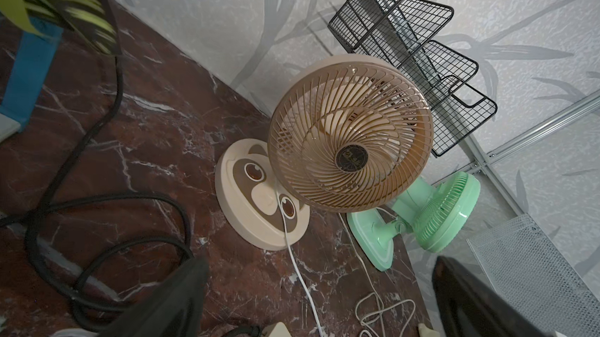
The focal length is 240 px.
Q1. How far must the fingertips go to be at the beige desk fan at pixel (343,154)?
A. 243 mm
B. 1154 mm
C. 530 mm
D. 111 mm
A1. A

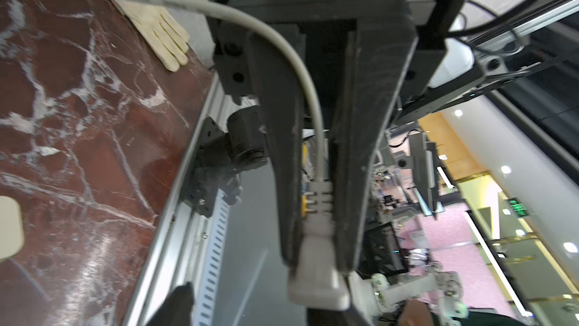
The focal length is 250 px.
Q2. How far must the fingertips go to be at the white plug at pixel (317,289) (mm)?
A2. 30 mm

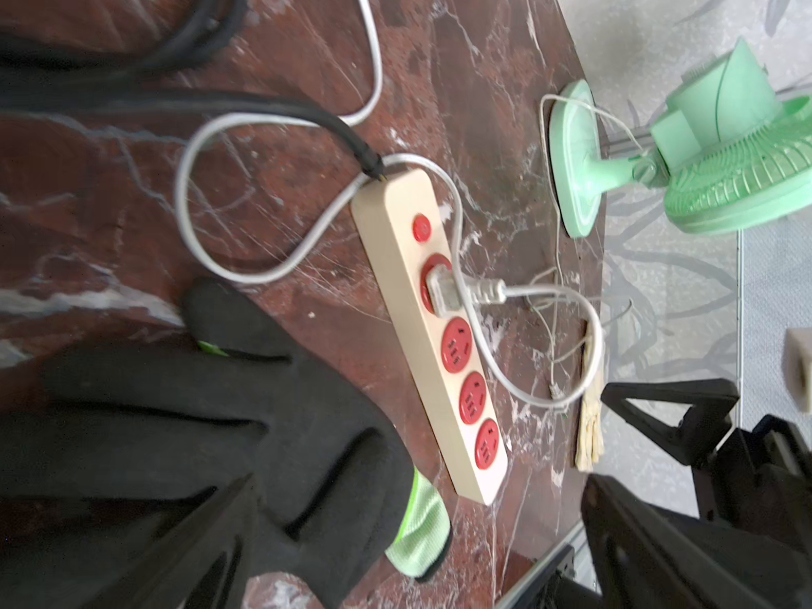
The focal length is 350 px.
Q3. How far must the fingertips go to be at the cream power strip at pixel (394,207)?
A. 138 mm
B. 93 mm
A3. A

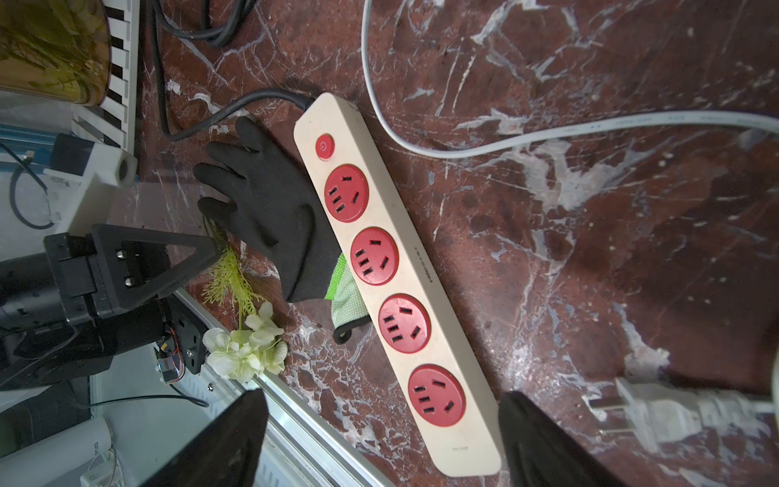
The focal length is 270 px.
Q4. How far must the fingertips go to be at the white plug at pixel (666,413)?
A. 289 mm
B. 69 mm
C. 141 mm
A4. C

